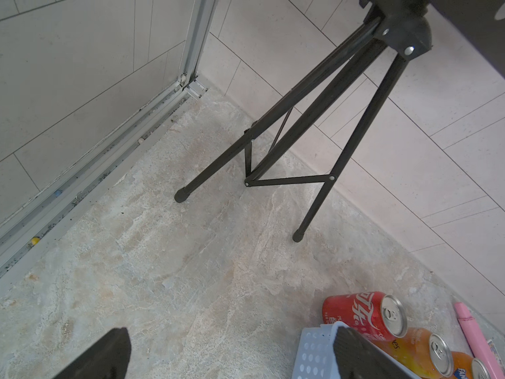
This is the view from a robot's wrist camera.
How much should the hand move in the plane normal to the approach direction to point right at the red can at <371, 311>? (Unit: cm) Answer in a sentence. The alignment correction needed for the red can at <371, 311> in the end effector's frame is 19.7 cm right and 17.6 cm down.
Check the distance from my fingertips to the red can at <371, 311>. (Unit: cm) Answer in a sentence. The red can at <371, 311> lies roughly 30.7 cm from the fingertips.
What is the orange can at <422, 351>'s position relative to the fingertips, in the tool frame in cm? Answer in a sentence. In gripper coordinates, the offset from the fingertips to the orange can at <422, 351> is 27.7 cm right, 23.1 cm down and 13.8 cm forward.
